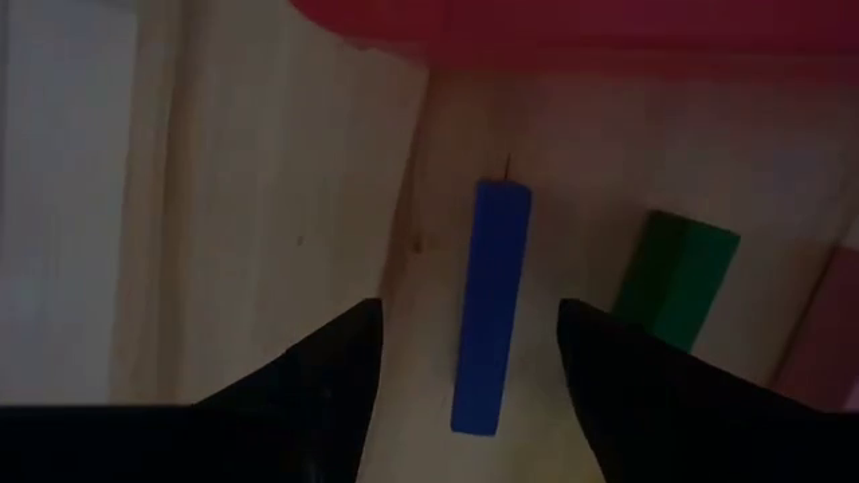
Prompt: How much approach distance remains between the fingertips and the green rectangular block at pixel <677, 279>?
Response: 21 millimetres

Prompt: Work out how far left or right the green rectangular block at pixel <677, 279> is from the claw.
A) left by 62 millimetres
B) right by 62 millimetres
Response: B)

Prompt: my fingertips and the blue rectangular block at pixel <490, 307>, less than 62 millimetres apart?
A) No
B) Yes
Response: B)

